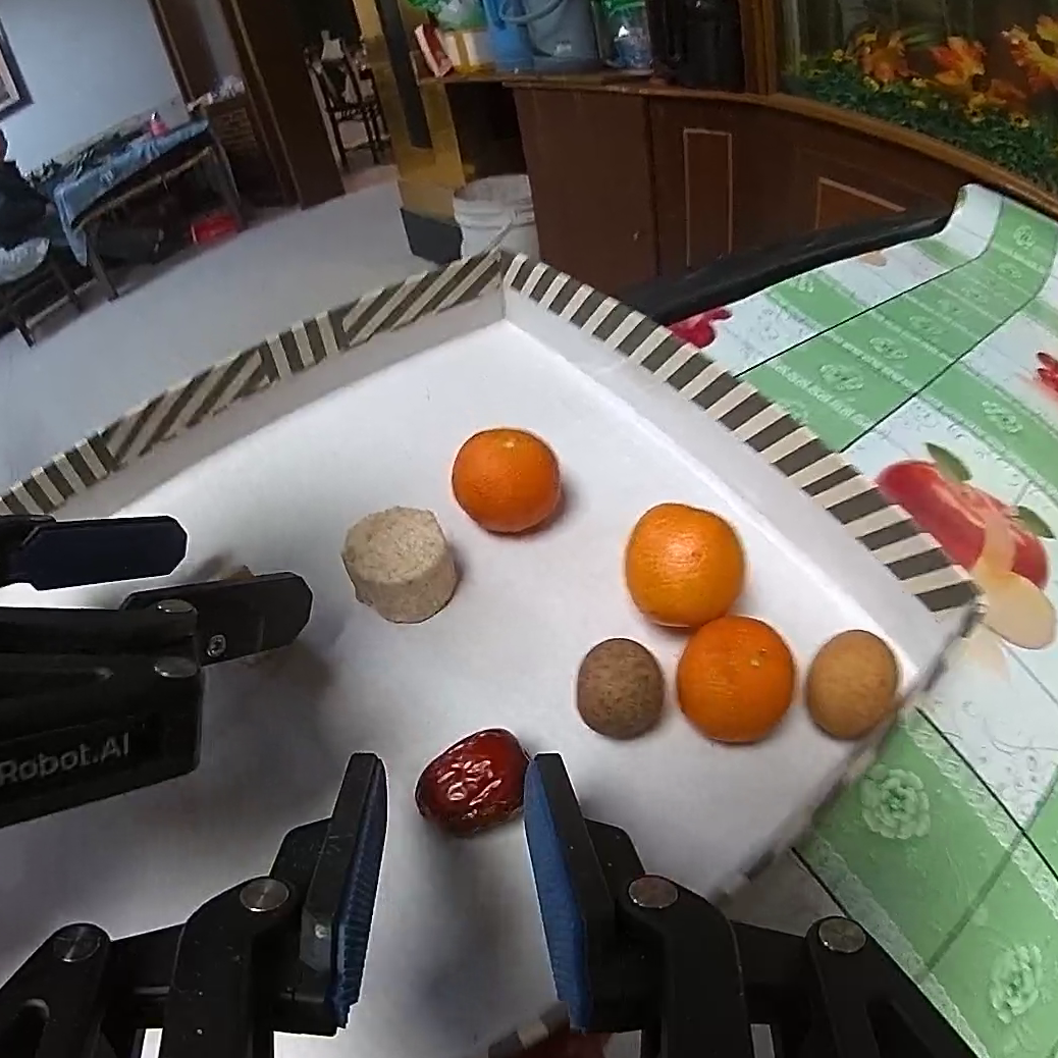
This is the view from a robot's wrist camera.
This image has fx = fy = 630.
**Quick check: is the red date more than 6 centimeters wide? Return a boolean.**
False

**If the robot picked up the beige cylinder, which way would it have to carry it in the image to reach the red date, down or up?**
down

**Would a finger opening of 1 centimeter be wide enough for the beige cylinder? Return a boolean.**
False

